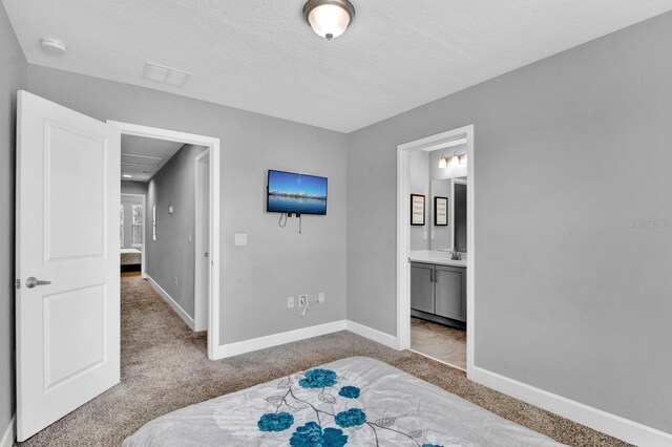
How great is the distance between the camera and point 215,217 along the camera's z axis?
3461 mm

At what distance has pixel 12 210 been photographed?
223cm

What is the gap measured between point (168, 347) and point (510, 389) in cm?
333

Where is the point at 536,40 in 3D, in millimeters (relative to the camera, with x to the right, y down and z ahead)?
(1334, -1222, 2301)

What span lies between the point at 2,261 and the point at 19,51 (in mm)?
1440

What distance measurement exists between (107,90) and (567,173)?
3660mm

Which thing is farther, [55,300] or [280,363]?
[280,363]

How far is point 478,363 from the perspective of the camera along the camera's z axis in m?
2.94

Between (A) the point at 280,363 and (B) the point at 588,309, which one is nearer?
(B) the point at 588,309

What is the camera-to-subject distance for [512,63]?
2619 millimetres

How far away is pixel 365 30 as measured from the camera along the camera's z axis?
2199 mm

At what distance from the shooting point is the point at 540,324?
2.56 meters

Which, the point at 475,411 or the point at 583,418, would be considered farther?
the point at 583,418

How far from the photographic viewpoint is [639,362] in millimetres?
2086

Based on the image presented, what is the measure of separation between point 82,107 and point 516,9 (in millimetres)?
3209

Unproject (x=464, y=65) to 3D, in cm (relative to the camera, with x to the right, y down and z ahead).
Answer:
(99, -122, 265)

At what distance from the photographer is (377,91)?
10.4ft

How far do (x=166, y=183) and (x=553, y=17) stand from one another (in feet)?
20.4

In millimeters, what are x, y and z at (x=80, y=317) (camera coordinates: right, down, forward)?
(-1868, 687, 2520)

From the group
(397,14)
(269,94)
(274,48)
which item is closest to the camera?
(397,14)

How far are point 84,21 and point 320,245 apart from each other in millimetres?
2944

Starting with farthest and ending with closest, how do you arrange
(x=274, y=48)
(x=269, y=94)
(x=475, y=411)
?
(x=269, y=94), (x=274, y=48), (x=475, y=411)

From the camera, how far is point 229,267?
140 inches
